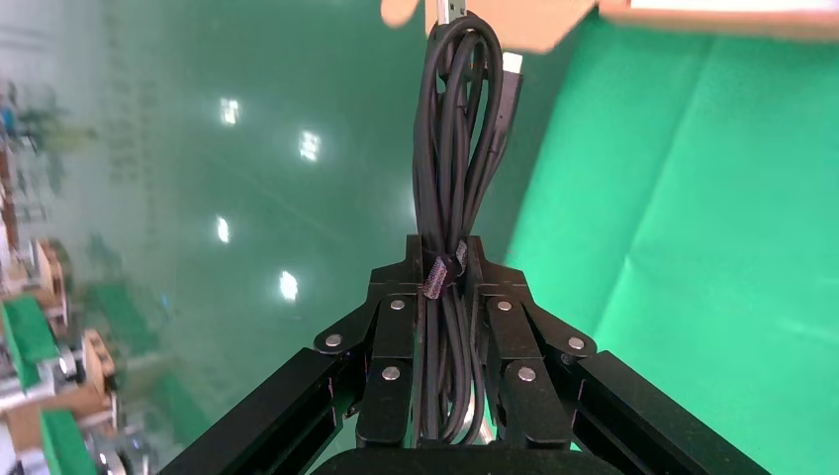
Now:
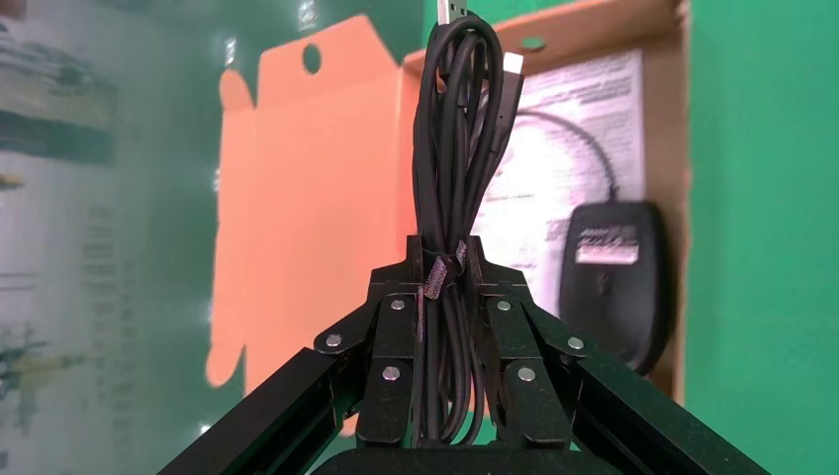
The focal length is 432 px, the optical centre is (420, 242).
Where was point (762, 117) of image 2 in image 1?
out of view
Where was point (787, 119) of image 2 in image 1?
out of view
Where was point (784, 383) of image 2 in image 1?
out of view
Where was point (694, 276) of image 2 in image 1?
out of view
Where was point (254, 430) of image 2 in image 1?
on the gripper
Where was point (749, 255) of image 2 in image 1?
out of view
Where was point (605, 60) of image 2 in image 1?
out of view
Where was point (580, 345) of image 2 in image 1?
on the gripper
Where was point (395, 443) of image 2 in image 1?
on the gripper
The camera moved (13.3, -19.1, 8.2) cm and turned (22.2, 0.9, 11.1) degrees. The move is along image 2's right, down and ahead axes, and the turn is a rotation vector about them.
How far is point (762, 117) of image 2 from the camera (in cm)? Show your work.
In image 1: out of view, so can't triangulate
Depth by eye ≈ 20.9 cm
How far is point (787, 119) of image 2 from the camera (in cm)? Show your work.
In image 1: out of view, so can't triangulate
Depth by eye ≈ 20.4 cm
